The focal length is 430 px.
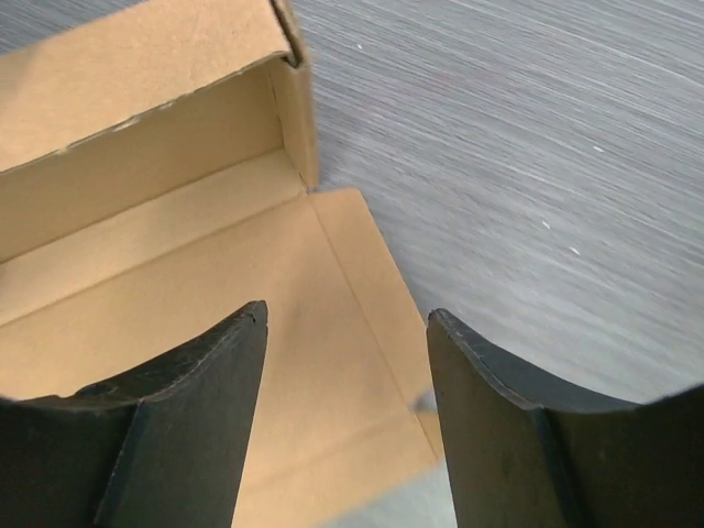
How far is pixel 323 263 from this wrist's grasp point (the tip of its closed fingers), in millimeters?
88

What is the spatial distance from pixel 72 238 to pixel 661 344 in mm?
327

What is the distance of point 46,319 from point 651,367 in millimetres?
324

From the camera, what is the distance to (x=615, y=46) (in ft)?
0.853

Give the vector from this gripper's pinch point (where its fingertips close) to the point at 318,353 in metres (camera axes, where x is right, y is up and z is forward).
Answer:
(-0.016, -0.029, 0.077)

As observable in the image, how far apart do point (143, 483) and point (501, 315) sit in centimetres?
20.0

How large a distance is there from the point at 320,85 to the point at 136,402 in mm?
227

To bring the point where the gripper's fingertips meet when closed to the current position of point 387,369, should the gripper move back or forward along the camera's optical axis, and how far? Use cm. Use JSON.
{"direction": "forward", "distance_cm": 7.6}

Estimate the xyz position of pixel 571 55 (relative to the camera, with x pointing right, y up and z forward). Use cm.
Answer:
(13.2, 12.6, 25.9)

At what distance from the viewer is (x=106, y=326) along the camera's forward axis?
0.746 ft

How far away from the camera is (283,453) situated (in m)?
0.218

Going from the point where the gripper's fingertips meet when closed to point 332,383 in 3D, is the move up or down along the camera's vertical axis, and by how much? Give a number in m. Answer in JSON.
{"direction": "down", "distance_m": 0.044}

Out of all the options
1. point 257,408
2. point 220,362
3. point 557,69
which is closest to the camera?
point 220,362

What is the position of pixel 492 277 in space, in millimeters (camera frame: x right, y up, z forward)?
(76, -8, 235)

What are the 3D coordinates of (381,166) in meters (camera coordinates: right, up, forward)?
(0.016, 0.055, 0.245)

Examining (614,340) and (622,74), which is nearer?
(614,340)

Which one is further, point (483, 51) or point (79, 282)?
point (483, 51)

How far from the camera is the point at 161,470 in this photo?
0.071 metres

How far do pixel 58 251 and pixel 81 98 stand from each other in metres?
0.155

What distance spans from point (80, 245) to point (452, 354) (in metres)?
0.216

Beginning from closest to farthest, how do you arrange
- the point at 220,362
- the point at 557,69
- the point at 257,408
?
1. the point at 220,362
2. the point at 257,408
3. the point at 557,69

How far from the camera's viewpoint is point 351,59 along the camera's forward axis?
256mm

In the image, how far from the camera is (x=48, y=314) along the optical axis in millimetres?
228

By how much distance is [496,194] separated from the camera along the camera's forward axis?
0.797ft

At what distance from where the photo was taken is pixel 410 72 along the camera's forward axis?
0.255 meters

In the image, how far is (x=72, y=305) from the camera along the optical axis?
229mm

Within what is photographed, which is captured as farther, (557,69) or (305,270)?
(557,69)
